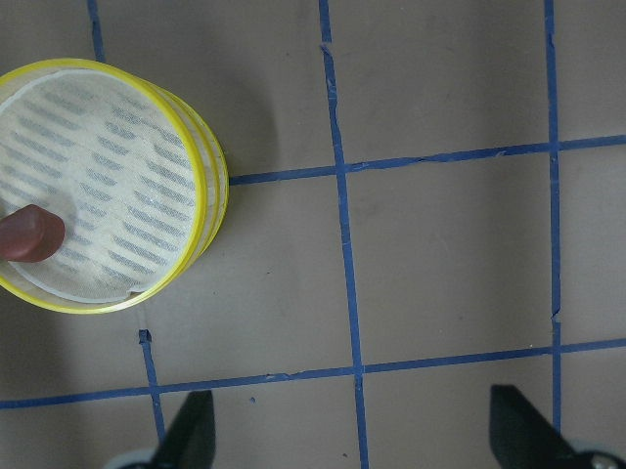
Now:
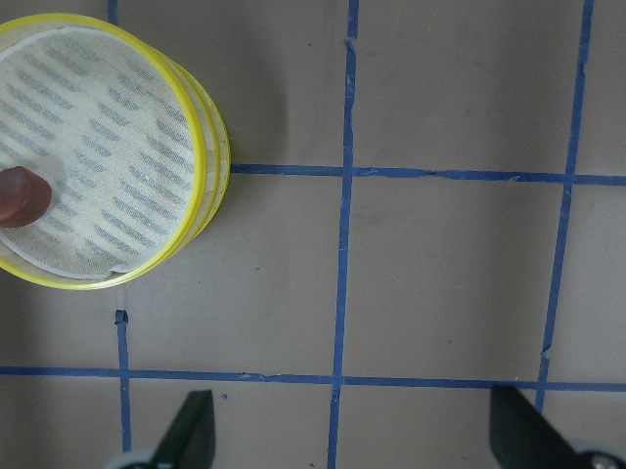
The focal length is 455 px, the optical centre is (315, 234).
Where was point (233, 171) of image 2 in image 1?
[231, 183]
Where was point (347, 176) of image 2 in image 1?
[341, 173]
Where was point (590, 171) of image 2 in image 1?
[573, 136]
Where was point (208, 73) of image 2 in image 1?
[196, 95]
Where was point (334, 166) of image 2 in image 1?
[326, 166]
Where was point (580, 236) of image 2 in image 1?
[573, 200]
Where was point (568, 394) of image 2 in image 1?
[584, 354]
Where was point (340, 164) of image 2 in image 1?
[332, 163]
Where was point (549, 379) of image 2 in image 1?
[563, 342]
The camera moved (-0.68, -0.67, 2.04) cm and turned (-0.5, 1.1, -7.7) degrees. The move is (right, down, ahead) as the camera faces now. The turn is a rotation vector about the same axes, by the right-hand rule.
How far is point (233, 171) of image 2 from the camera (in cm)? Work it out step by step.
Same point in image 1: (231, 183)
Lens distortion: small
With the camera's turn undone = (231, 183) rotated by (0.5, -1.1, 7.7) degrees = (230, 167)
Shift in y = 167 - 171 = -4 px, too small to triangulate
Depth ≈ 48.3 cm
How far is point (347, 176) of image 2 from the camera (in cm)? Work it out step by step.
Same point in image 1: (341, 173)
Lens distortion: small
With the camera's turn undone = (341, 173) rotated by (0.5, -1.1, 7.7) degrees = (340, 172)
Shift in x = 340 - 347 = -7 px, too small to triangulate
Depth ≈ 48.3 cm
